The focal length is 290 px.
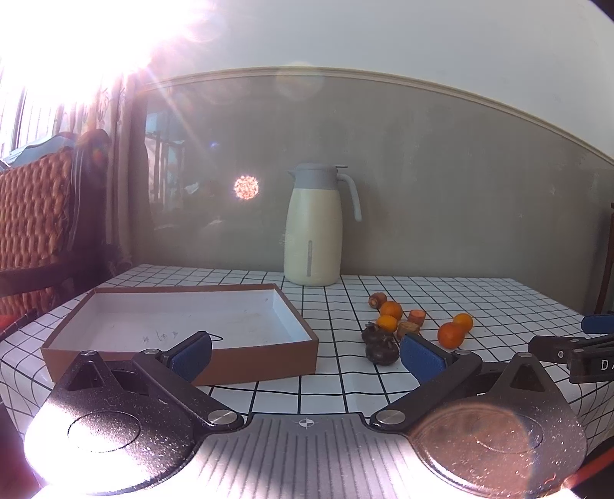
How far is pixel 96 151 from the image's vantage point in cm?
59.6

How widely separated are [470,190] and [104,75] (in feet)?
3.889

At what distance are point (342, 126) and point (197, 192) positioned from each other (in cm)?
43.4

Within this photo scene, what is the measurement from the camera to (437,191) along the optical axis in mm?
733

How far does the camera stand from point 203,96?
0.678 metres

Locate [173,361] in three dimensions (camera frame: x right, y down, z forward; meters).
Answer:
(-0.050, 0.036, 0.095)

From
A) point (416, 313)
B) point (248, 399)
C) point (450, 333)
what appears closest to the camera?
point (248, 399)

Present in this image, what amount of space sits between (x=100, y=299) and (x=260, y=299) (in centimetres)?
29.0

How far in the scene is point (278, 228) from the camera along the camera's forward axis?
0.760 metres

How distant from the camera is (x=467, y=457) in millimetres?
42

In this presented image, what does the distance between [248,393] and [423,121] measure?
0.783 meters

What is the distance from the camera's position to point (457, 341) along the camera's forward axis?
365 millimetres

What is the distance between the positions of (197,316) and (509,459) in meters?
0.465

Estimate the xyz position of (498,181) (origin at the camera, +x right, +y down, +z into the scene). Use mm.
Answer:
(596, -262, 719)

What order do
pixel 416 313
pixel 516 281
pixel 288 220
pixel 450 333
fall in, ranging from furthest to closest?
pixel 516 281 → pixel 288 220 → pixel 416 313 → pixel 450 333

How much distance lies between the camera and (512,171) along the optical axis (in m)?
0.710

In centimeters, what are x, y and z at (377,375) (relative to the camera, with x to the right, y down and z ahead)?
(8.5, 13.3, 32.2)

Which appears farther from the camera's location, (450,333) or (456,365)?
(450,333)

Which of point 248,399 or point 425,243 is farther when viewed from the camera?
point 425,243

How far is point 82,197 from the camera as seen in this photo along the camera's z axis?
1.882ft

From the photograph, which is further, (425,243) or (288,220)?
(425,243)

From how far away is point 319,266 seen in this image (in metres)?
0.633

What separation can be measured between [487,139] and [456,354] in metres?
0.886
